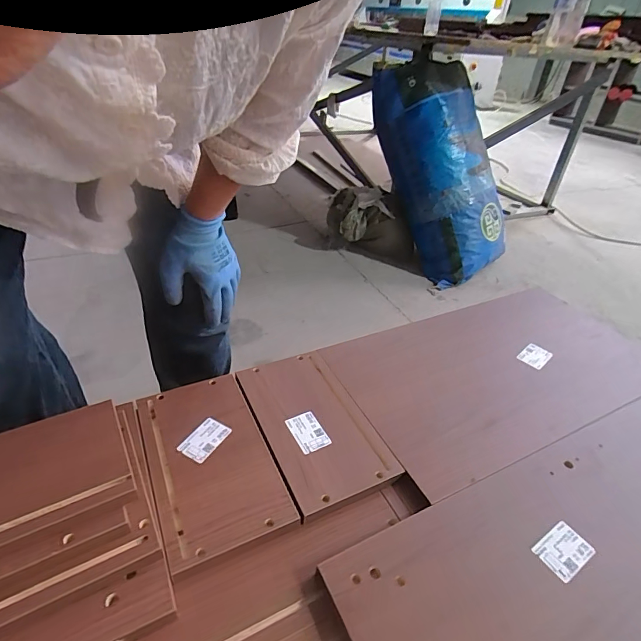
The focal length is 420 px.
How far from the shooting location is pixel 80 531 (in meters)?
0.40

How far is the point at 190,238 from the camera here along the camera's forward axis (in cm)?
57.7

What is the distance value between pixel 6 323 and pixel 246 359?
75.2cm

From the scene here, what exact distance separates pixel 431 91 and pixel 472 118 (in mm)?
206

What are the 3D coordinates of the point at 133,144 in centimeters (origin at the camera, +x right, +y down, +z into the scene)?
(-12.0, -11.3, 26.8)

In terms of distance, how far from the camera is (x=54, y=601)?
371mm

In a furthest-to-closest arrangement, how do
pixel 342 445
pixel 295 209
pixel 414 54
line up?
pixel 295 209 > pixel 414 54 > pixel 342 445

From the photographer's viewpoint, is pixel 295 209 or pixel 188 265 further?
pixel 295 209

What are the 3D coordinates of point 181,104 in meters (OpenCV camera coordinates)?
(-0.090, -0.140, 0.270)

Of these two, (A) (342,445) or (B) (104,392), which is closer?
(A) (342,445)

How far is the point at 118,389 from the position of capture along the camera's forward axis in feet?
3.95

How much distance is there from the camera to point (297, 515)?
462 mm

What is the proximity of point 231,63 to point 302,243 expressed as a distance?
5.370 feet

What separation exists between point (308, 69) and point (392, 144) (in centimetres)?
139.2

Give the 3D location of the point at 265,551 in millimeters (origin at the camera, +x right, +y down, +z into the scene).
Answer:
(-60, 252, 454)

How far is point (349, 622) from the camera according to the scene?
38.0 cm

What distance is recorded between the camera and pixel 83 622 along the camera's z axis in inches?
14.57

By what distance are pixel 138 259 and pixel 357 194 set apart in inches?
52.33

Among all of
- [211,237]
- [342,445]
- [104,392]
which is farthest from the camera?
[104,392]

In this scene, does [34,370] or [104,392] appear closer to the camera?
[34,370]

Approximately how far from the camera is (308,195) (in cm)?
227.5

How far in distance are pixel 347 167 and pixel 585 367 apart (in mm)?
1860

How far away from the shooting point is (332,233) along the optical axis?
1.81m
